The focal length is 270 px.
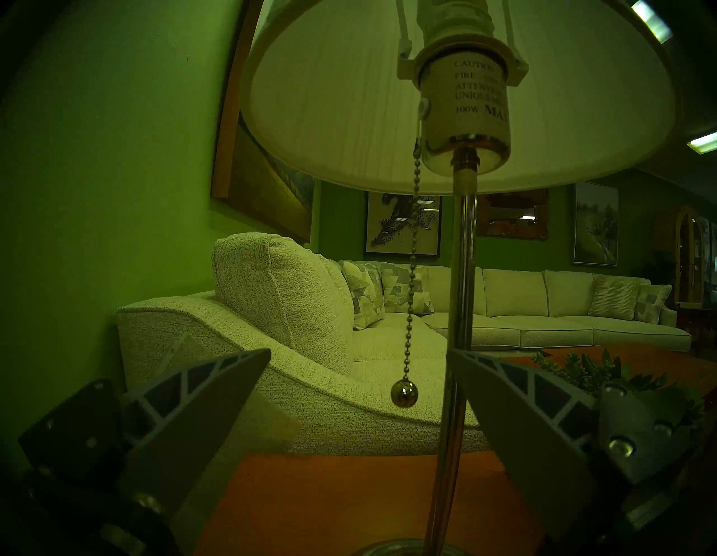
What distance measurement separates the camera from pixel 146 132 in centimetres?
44.5

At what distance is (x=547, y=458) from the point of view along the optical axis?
59mm

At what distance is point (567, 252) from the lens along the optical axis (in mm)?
2841

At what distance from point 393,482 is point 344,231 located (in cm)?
252.2

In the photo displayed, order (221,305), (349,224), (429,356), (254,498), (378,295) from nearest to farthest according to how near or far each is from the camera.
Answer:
(254,498) < (221,305) < (429,356) < (378,295) < (349,224)

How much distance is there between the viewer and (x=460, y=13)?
0.362 ft

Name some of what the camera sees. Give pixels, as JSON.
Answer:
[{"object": "string", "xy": [411, 271]}]

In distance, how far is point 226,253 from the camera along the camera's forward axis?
1.603 feet

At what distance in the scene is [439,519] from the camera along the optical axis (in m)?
0.135

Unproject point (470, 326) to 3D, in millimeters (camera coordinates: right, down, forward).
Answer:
(57, 25, 135)

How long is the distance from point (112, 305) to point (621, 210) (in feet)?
14.609

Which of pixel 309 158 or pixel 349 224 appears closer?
pixel 309 158

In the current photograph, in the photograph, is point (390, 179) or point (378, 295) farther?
point (378, 295)

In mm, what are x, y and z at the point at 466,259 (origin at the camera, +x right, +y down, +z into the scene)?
(55, -9, 135)

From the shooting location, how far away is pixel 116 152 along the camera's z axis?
380 mm

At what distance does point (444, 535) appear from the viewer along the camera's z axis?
0.444 ft

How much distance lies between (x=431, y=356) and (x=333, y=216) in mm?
1872

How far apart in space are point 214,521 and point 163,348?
0.845 ft
